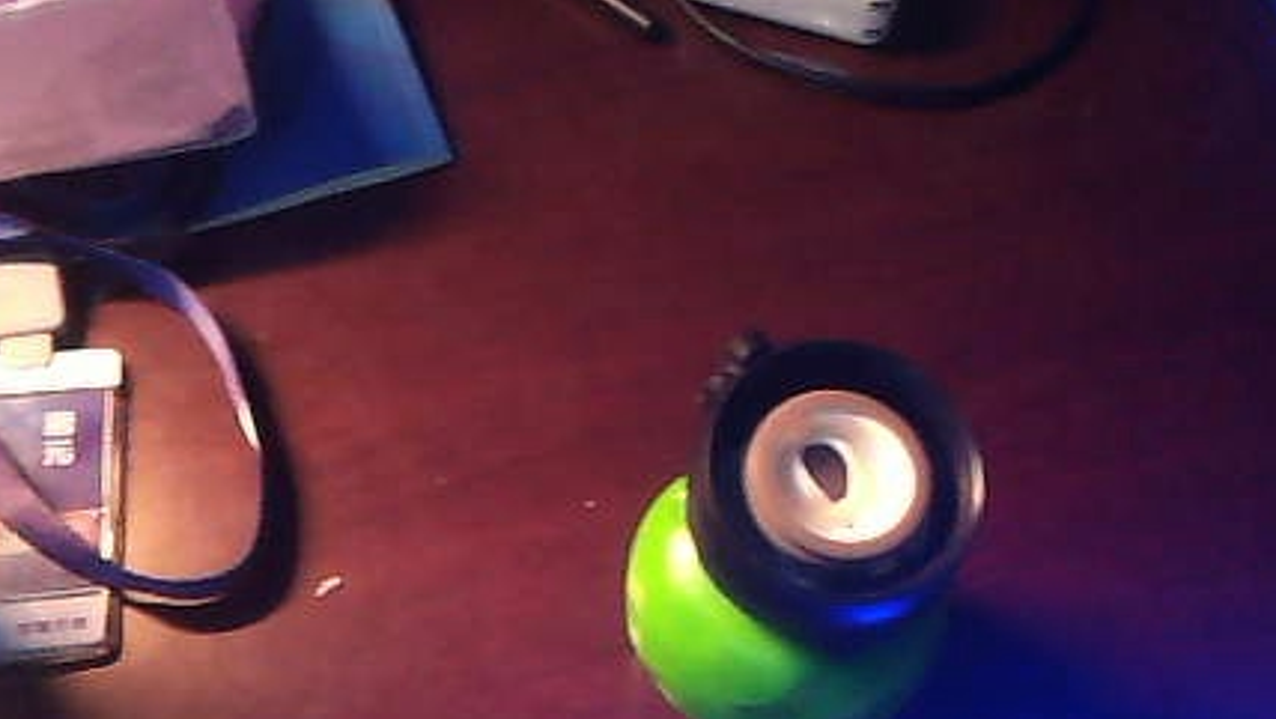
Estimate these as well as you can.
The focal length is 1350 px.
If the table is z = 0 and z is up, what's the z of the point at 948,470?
around 11.0 centimetres

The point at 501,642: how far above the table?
around 0.0 centimetres

